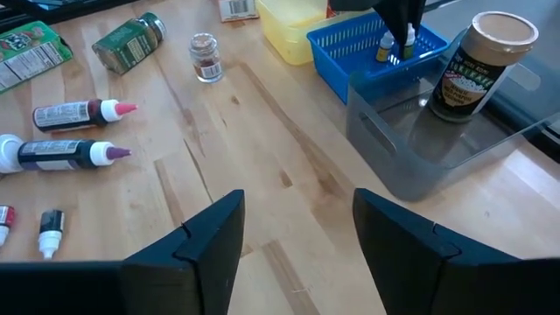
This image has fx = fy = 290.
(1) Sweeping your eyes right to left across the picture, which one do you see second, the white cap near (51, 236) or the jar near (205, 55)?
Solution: the white cap
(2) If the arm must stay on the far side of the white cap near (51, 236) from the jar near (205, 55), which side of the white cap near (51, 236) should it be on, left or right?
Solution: left
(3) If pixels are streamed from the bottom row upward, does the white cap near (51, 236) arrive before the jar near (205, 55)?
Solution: yes
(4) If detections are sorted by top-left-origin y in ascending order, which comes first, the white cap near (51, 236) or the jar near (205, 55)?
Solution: the jar
